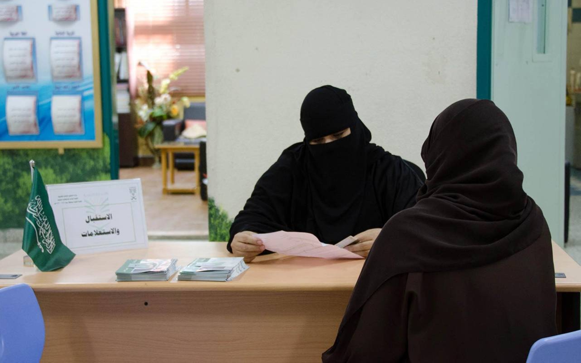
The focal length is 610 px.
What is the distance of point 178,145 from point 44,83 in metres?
3.27

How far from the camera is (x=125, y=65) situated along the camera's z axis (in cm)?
1014

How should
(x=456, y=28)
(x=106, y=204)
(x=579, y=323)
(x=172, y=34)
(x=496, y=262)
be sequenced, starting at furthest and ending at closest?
(x=172, y=34) → (x=456, y=28) → (x=106, y=204) → (x=579, y=323) → (x=496, y=262)

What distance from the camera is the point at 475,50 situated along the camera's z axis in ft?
11.9

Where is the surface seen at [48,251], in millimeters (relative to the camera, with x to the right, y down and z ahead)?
(-859, 248, 2170)

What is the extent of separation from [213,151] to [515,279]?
104 inches

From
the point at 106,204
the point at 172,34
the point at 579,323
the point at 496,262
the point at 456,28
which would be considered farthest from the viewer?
the point at 172,34

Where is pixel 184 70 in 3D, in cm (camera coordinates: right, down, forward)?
(-184, -193, 1066)

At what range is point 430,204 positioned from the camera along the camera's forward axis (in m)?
1.43

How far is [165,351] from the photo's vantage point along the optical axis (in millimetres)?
2107

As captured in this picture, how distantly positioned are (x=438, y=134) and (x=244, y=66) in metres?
2.36

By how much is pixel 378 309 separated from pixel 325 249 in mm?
671

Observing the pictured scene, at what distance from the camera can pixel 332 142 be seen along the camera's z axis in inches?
92.8

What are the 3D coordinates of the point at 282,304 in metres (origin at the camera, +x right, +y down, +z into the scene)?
(-0.03, 0.42, 2.07)

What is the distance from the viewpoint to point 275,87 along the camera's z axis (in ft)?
12.2

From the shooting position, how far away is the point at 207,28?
3.70 m

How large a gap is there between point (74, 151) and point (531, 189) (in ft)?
10.2

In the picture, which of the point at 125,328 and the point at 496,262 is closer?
the point at 496,262

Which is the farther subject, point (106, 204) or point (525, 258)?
point (106, 204)

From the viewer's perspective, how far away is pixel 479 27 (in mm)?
3658

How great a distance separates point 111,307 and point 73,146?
2.48 metres

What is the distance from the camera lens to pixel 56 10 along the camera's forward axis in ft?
13.9

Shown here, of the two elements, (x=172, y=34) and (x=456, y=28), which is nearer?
(x=456, y=28)
